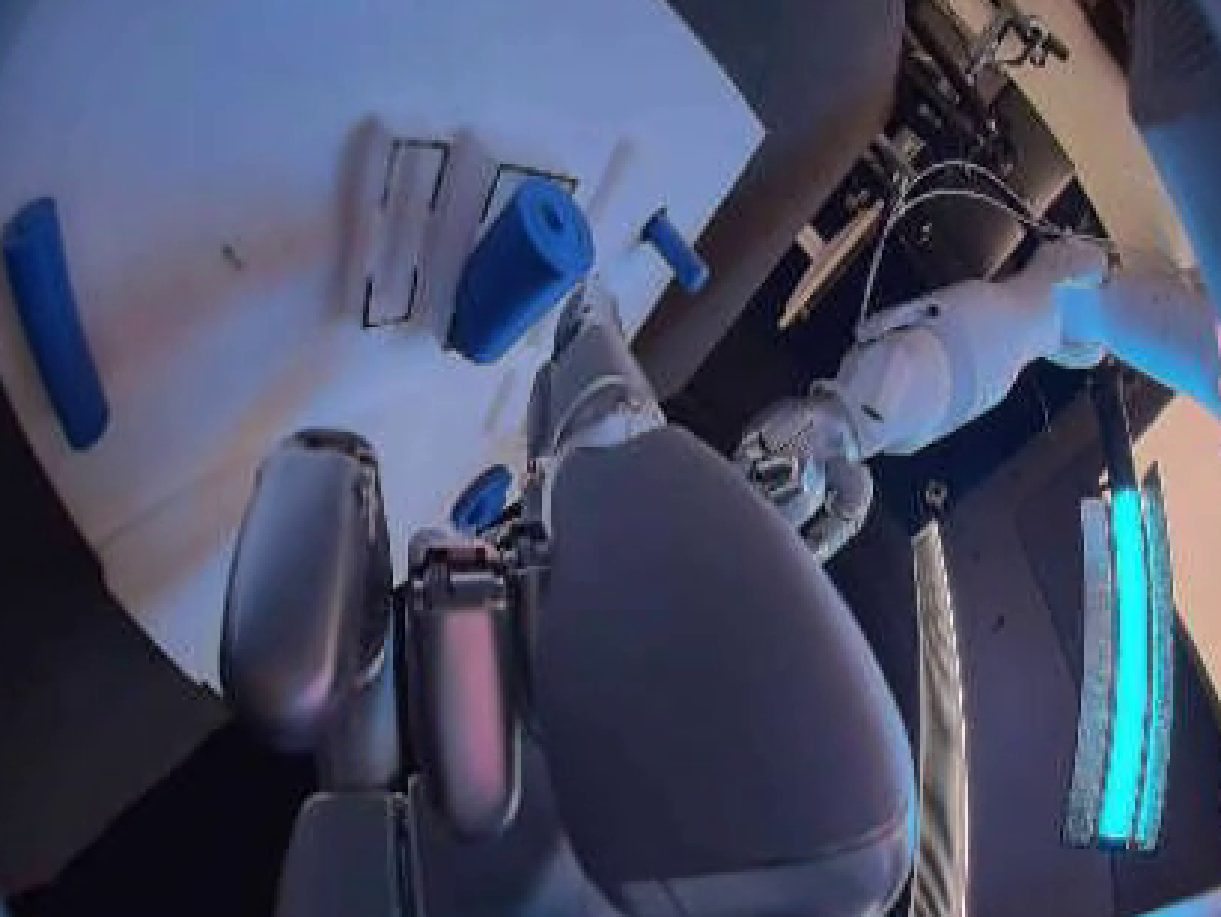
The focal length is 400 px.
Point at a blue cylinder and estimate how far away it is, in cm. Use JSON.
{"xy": [534, 251], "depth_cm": 11.7}
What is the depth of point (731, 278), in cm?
47.7
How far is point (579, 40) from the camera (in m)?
0.106
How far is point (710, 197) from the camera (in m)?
0.265
